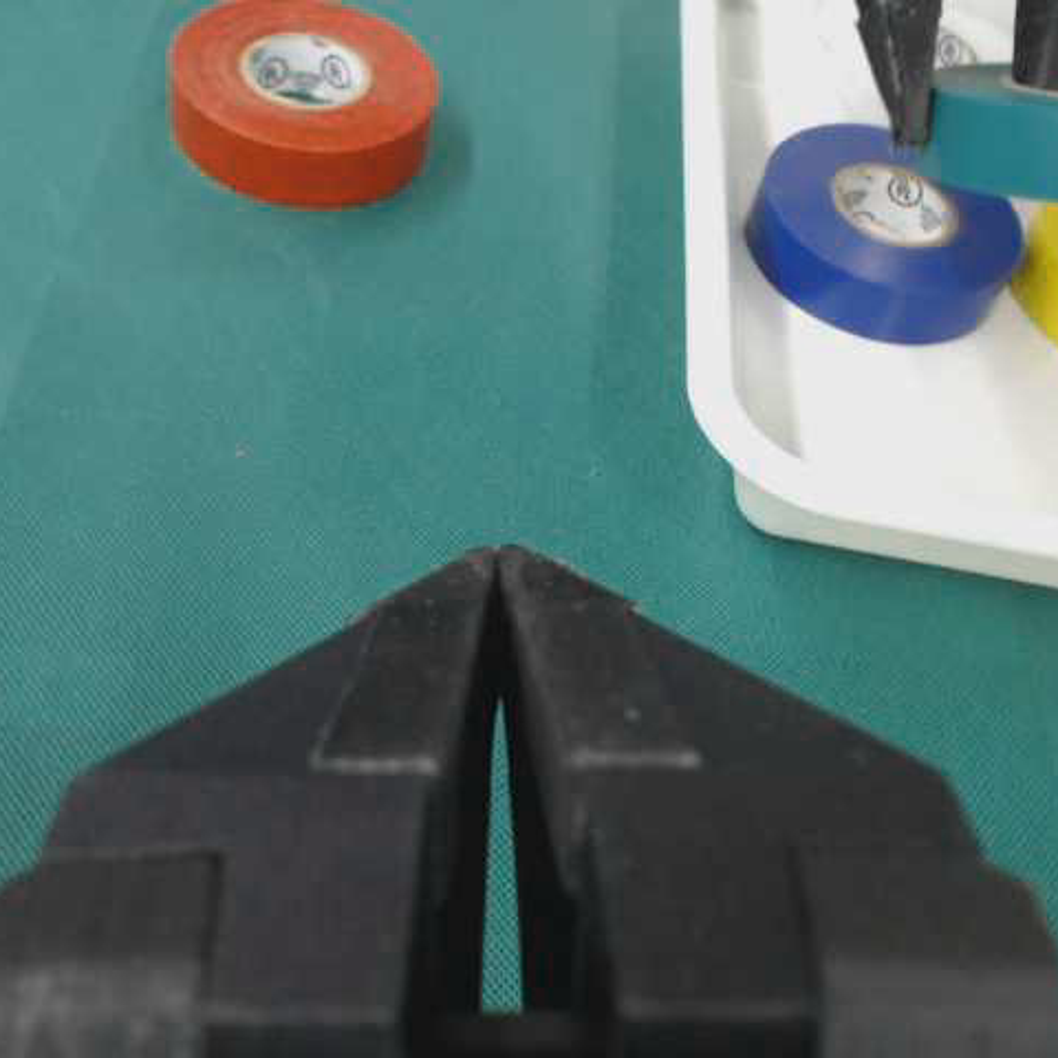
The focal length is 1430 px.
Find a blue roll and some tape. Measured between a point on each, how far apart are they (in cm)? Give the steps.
Blue roll: at (902, 258), depth ≈ 37.0 cm
Tape: at (303, 100), depth ≈ 38.9 cm
Offset in the image plane ≈ 16.4 cm
Depth offset = 38.9 - 37.0 = 1.9 cm
Distance = sqrt(offset in the image plane^2 + depth offset^2) = sqrt(16.4^2 + 1.9^2) = 16.5 cm
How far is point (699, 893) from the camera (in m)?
0.08
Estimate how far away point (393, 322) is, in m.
0.36
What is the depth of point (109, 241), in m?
0.36
